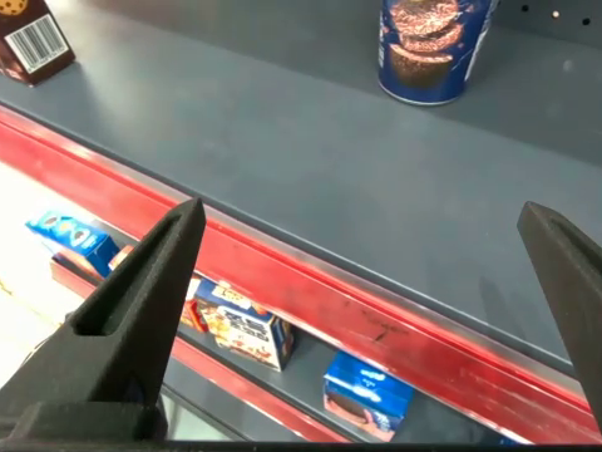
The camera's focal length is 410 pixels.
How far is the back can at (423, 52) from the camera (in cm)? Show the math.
Physical size ≈ 6.2 cm
Opposite edges: (379, 52), (477, 52)
Apparent size = 477 - 379 = 98 px
Distance = focal length · physical size / apparent size = 410 · 6.2 / 98 = 25.9 cm
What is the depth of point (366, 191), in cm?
23.1
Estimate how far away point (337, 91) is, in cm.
28.5
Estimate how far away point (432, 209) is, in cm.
22.4
